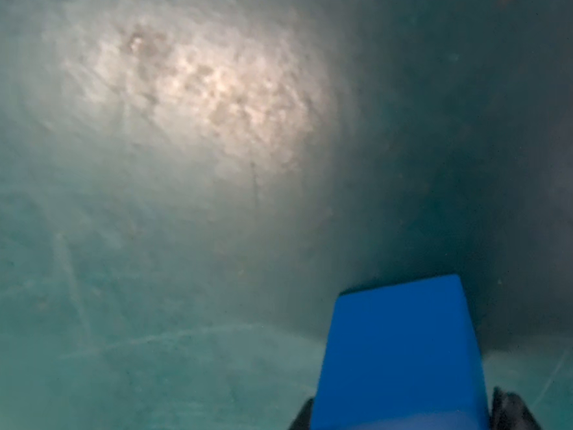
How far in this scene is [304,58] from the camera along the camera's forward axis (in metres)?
0.079

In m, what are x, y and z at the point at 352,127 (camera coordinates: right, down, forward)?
(0.013, -0.016, 0.082)

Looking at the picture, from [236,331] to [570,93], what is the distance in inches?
3.53

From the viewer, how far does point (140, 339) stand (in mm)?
122

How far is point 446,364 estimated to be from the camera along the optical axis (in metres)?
0.078

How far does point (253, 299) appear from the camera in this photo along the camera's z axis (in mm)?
108

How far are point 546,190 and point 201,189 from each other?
0.231 feet

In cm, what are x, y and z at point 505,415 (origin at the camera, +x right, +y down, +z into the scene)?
(4.3, 3.7, 7.9)

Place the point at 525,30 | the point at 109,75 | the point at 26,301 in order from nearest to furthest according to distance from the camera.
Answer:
the point at 525,30
the point at 109,75
the point at 26,301

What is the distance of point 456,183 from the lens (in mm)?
82

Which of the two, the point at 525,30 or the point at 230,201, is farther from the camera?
the point at 230,201

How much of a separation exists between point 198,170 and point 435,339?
0.186 ft

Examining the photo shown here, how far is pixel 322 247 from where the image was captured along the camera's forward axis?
9.7 centimetres

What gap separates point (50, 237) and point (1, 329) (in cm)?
3.3

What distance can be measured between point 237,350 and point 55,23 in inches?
2.93

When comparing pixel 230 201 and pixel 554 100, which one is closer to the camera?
pixel 554 100

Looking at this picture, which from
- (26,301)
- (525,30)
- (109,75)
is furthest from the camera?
(26,301)

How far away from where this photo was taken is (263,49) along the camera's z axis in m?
0.080

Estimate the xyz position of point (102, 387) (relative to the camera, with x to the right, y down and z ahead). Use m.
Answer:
(-0.046, 0.042, 0.133)

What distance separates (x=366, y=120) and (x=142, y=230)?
0.178 ft

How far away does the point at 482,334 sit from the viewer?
0.098m

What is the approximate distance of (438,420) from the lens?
0.074 m

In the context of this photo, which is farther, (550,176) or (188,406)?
(188,406)
